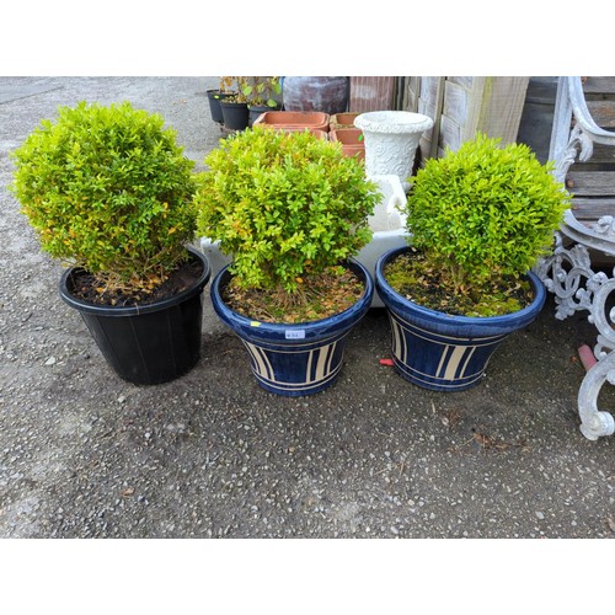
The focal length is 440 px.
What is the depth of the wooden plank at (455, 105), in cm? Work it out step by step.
Opposite edges: (460, 85), (457, 124)
Physical size ≈ 28.1 cm
Apparent size = sqrt((460 - 457)^2 + (124 - 85)^2) = 39 px
Depth = focal length * physical size / apparent size = 440 * 28.1 / 39 = 317.0 cm
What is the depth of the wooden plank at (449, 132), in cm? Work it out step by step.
Opposite edges: (443, 114), (441, 155)
Physical size ≈ 30.9 cm
Apparent size = sqrt((443 - 441)^2 + (155 - 114)^2) = 41 px
Depth = focal length * physical size / apparent size = 440 * 30.9 / 41 = 331.6 cm
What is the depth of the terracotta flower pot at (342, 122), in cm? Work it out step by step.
Opposite edges: (330, 117), (358, 114)
Physical size ≈ 31.8 cm
Apparent size = sqrt((358 - 330)^2 + (117 - 114)^2) = 28 px
Depth = focal length * physical size / apparent size = 440 * 31.8 / 28 = 499.7 cm
